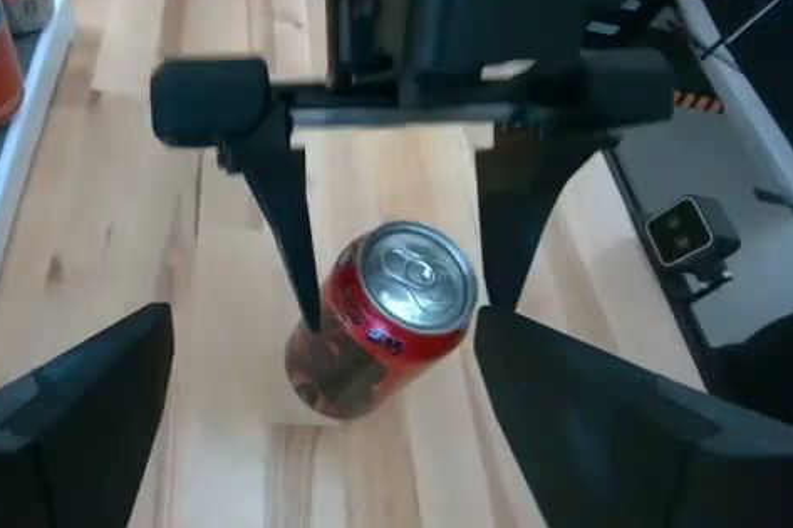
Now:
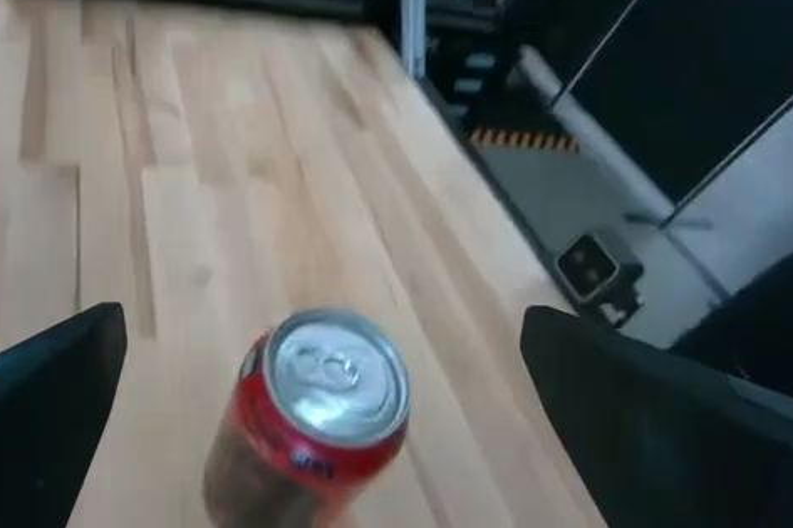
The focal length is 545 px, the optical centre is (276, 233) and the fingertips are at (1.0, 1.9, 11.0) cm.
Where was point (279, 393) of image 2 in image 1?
[367, 281]
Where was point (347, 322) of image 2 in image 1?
[430, 237]
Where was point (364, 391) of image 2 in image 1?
[437, 291]
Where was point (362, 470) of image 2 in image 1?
[425, 353]
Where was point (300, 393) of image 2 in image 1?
[385, 284]
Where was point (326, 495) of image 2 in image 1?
[392, 368]
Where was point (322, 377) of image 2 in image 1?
[404, 275]
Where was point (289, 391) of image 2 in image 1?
[375, 281]
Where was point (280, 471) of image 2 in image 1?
[358, 342]
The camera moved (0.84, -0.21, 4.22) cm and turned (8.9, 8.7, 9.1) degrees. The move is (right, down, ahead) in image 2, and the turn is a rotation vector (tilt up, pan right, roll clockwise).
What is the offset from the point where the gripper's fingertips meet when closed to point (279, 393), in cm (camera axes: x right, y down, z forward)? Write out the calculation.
Same point in image 1: (367, 281)
Lens distortion: small
Corrected for the turn = (367, 281) rotated by (-8.9, -8.7, -9.1) degrees = (298, 358)
Parallax in y = 358 - 393 = -35 px
Pixels from centre = 358 - 233 = 125 px
Depth = (focal length × move down - pixels from centre × move ahead) / parallax = (545 × (-0.21) - 125 × 4.22) / (-35) = (-114.45 - 527.5) / (-35) = -641.95 / (-35) = 18.3 cm
Right of the camera = (x - centre x) × depth / focal length = (279 - 276) × 18.3 / 545 = 0.1 cm
Down from the camera = (y - centre y) × depth / focal length = (393 - 233) × 18.3 / 545 = 5.4 cm
Offset = (right, down, depth) - fingertips = (0.1, 5.4, 18.3) - (1.0, 1.9, 11.0) = (-0.9, 3.5, 7.3) cm
Between the fingers? no
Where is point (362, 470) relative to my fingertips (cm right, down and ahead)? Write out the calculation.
Same point in image 1: (425, 353)
Lens distortion: small
Corrected for the turn = (425, 353) rotated by (-8.9, -8.7, -9.1) degrees = (368, 421)
Parallax in y = 421 - 470 = -49 px
Pixels from centre = 421 - 233 = 188 px
Depth = (focal length × move down - pixels from centre × move ahead) / parallax = (545 × (-0.21) - 188 × 4.22) / (-49) = (-114.45 - 793.36) / (-49) = -907.81 / (-49) = 18.5 cm
Right of the camera = (x - centre x) × depth / focal length = (362 - 276) × 18.5 / 545 = 2.9 cm
Down from the camera = (y - centre y) × depth / focal length = (470 - 233) × 18.5 / 545 = 8.0 cm
Offset = (right, down, depth) - fingertips = (2.9, 8.0, 18.5) - (1.0, 1.9, 11.0) = (1.9, 6.1, 7.5) cm
Between the fingers? no
